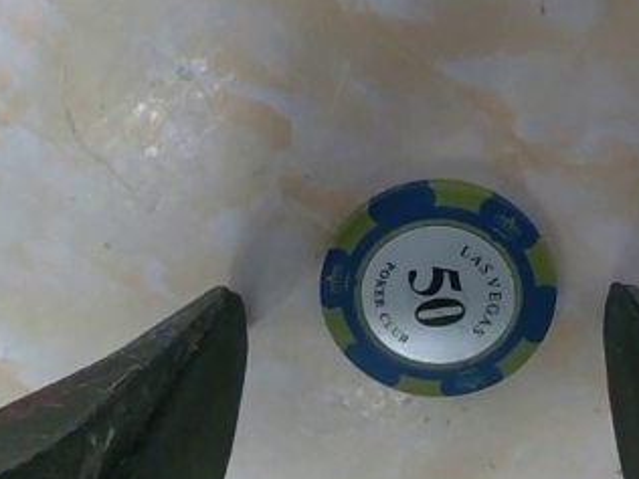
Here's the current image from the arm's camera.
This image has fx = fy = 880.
How far does the camera sit from the spot at (451, 425)?
Answer: ~16.0 centimetres
Do you think the spot at (294, 59) or the spot at (75, 288) is closer to the camera?
Answer: the spot at (294, 59)
Is it the case that the poker chip at (439, 288) is closer to the camera than the spot at (191, 439)?
Answer: no
How far is the spot at (280, 13) from where the picture was taken?
Answer: ~13.4 centimetres
